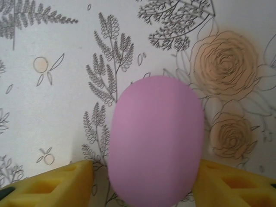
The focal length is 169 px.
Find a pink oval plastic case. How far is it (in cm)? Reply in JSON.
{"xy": [155, 142], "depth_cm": 6.8}
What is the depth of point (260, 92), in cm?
9.8
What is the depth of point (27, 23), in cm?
8.9
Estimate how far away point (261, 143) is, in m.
0.100
